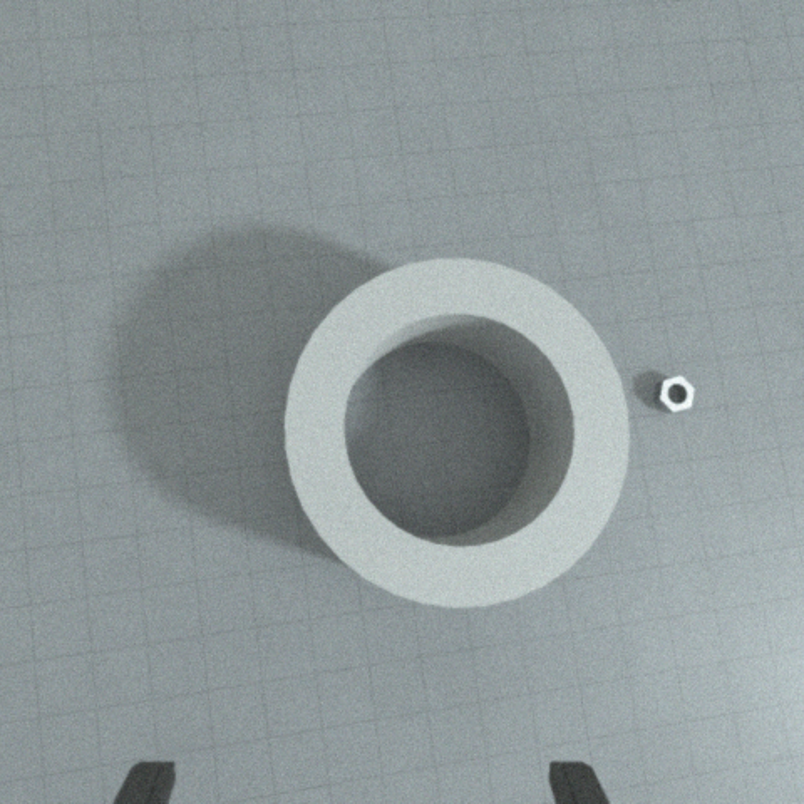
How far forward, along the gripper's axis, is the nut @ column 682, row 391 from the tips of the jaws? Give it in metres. approximately 0.179 m
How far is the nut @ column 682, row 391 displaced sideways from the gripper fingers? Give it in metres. right by 0.127 m
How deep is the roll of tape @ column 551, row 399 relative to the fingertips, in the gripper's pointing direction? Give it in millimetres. approximately 145 mm
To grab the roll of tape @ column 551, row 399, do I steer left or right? right
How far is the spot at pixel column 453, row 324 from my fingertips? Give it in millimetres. approximately 163 mm
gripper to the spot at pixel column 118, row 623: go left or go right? left
